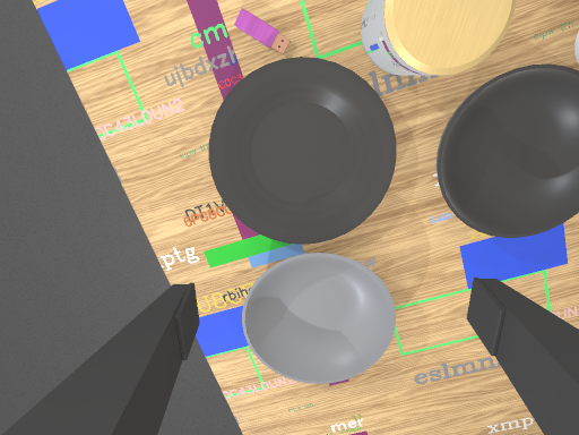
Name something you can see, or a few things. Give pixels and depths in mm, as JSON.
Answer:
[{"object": "plate", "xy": [302, 150], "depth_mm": 358}, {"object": "plug", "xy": [261, 31], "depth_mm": 323}, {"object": "can", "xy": [433, 34], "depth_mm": 227}, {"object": "bowl", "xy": [515, 153], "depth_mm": 352}]

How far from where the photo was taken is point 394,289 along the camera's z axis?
0.41 m

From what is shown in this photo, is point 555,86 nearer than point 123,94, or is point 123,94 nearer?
point 555,86

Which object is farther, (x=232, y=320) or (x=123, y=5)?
(x=232, y=320)

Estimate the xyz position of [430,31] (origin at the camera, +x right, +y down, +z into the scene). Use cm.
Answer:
(8.1, -10.7, 22.6)

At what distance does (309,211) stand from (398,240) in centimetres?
9.5

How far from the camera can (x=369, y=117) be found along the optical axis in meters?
0.34

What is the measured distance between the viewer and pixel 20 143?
1.05 m

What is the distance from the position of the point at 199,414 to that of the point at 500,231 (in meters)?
1.30

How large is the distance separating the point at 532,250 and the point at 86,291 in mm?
1196

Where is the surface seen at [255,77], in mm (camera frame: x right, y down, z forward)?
(-28, -115, 323)

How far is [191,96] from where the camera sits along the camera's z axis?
1.146ft

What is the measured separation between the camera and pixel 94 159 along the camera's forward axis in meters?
1.06

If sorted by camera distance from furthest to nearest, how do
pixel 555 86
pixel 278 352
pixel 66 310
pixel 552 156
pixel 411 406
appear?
pixel 66 310 → pixel 411 406 → pixel 278 352 → pixel 552 156 → pixel 555 86

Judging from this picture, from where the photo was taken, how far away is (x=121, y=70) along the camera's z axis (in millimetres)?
344

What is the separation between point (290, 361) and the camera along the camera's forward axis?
41.6cm

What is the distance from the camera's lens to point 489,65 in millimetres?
332

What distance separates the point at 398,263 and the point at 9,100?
42.89 inches
